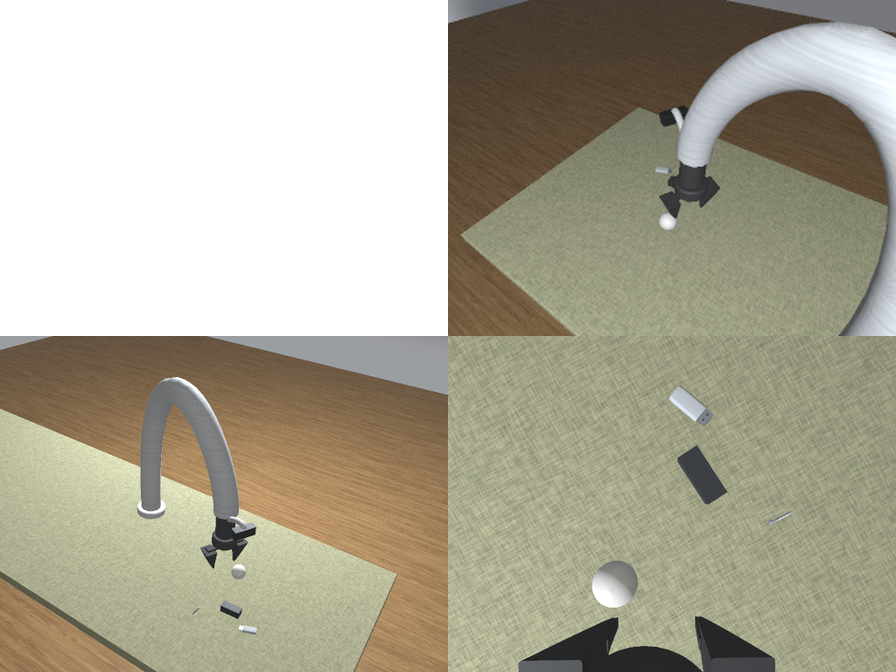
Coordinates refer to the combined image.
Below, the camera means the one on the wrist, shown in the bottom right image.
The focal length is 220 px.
Looking at this photo, what's the depth of the ball at (614, 584) (cm)? Round it. Reply in plain English. The ball at (614, 584) has a depth from the camera of 18 cm.
Estimate depth: point (764, 501). Use cm. Round it. Reply in plain English. From where the picture was taken, point (764, 501) is about 22 cm away.
How far does the ball at (614, 584) sit from the plug at (691, 406) (cm)? Round it. Reply in plain English. Straight-line distance, the plug at (691, 406) to the ball at (614, 584): 17 cm.
40 cm: is the bolt at (778, 518) farther than that from the camera? no
What is the depth value of the block at (701, 475) (cm)? Round it. Reply in plain English. Relative to the camera, the block at (701, 475) sits at a depth of 20 cm.
Checking: how far is the plug at (691, 406) from my camera right now (cm)? Round it. Reply in plain English. The scene depth at the plug at (691, 406) is 21 cm.
Straight-line distance, the block at (701, 475) to the bolt at (778, 518) (cm)? Round it. Reply in plain English. The straight-line distance between the block at (701, 475) and the bolt at (778, 518) is 9 cm.
